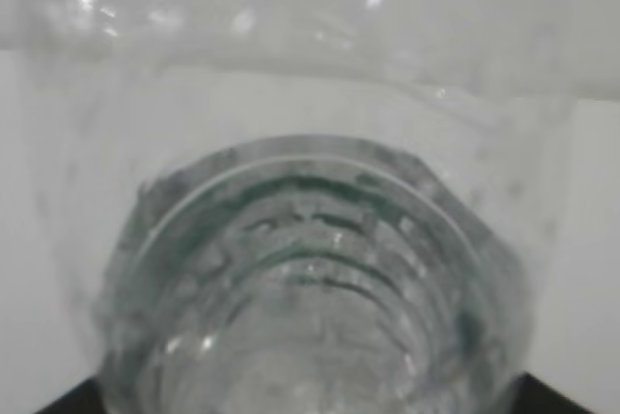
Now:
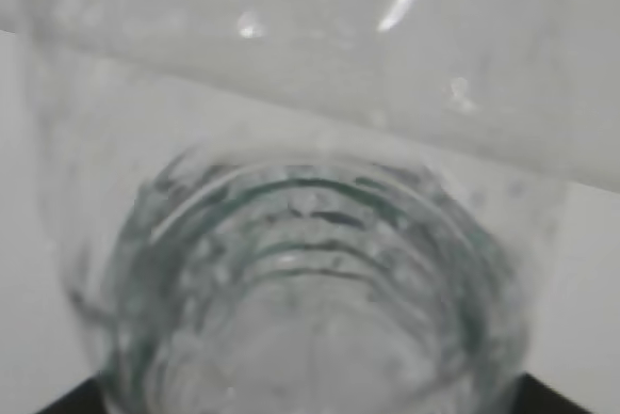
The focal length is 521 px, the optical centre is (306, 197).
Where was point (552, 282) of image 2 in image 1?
[583, 205]
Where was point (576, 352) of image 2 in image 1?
out of view
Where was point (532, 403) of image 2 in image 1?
on the gripper
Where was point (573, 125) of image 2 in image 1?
[573, 31]
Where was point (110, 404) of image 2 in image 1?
on the gripper
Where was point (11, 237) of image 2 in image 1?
out of view
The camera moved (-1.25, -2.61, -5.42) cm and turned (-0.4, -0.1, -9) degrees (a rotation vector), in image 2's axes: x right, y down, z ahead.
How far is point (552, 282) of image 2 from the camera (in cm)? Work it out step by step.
Match in image 1: (583, 205)
Lens distortion: small
Without the rotation = (583, 205) rotated by (0.4, 0.1, 9) degrees = (580, 245)
Disparity in y = 245 − 282 = -37 px
Pixels from centre = 245 − 197 = 48 px
Depth = (focal length × move down − pixels from centre × move ahead) ÷ disparity = (521 × (-2.61) − 48 × (-5.42)) ÷ (-37) = (-1359.81 − (-260.16)) ÷ (-37) = -1099.65 ÷ (-37) = 29.7 cm
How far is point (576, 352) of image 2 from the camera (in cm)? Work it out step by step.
Match in image 1: out of view, so can't triangulate
Depth ≈ 26.1 cm
